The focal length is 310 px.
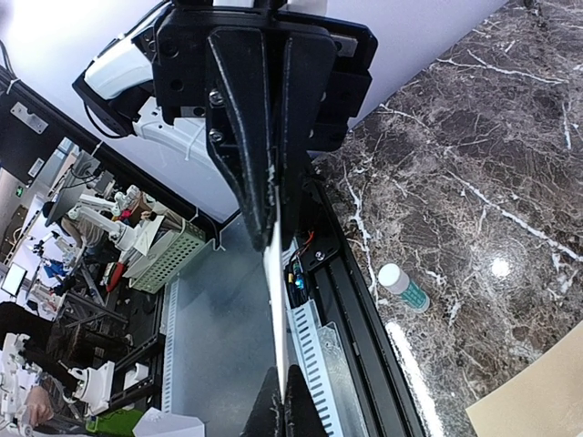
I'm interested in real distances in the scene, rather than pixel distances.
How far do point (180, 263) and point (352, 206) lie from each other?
1.685ft

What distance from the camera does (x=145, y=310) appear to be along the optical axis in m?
2.815

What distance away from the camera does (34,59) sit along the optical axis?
1.441ft

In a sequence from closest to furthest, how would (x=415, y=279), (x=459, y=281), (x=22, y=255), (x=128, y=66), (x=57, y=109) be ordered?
(x=128, y=66)
(x=459, y=281)
(x=415, y=279)
(x=57, y=109)
(x=22, y=255)

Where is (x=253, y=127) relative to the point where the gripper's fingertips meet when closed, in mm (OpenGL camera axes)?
(-10, 80, 0)

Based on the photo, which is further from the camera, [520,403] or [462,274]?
[462,274]

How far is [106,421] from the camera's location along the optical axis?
5.237 ft

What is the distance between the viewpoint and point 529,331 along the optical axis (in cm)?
21.8

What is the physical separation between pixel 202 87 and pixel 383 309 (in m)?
0.322

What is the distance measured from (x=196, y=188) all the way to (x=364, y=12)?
52.9cm

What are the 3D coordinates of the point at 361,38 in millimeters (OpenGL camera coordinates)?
(36, 84, -126)

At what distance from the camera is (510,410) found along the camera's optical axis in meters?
0.190

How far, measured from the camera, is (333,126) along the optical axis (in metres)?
0.154

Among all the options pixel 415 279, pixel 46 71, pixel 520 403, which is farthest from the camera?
pixel 46 71

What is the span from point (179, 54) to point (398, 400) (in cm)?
34.9

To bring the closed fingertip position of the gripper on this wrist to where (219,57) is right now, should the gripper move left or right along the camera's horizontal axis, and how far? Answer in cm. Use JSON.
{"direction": "left", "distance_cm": 2.2}

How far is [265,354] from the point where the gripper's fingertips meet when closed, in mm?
381

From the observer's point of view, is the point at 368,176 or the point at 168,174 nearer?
the point at 368,176

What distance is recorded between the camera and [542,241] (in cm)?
24.9

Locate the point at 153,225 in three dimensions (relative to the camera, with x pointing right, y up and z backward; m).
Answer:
(-0.337, -0.016, -0.764)

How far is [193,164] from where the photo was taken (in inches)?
26.32

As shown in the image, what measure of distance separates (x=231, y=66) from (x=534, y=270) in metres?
0.327

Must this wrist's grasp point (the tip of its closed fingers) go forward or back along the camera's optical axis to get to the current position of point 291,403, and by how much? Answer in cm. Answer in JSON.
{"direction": "back", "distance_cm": 2.3}

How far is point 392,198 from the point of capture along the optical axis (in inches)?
17.34

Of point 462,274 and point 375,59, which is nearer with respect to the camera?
point 462,274

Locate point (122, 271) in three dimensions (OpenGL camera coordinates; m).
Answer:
(-1.448, -0.475, -2.539)

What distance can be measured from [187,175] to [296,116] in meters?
0.628
